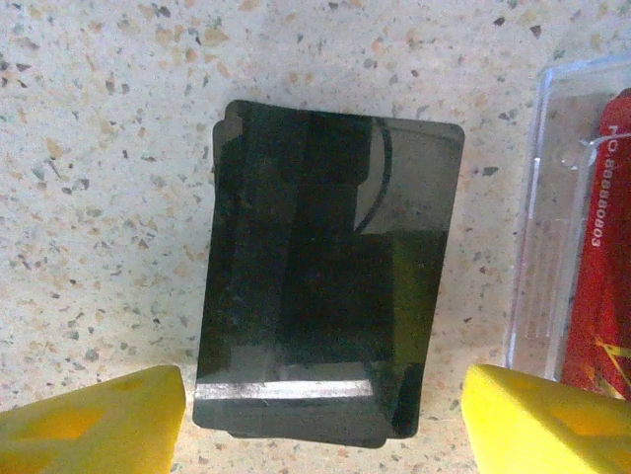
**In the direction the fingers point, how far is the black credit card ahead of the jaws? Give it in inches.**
The approach-axis offset between the TCP and the black credit card is 0.5 inches.

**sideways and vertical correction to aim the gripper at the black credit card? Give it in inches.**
The lateral and vertical move bringing the gripper in line with the black credit card is 0.1 inches right and 0.6 inches up.

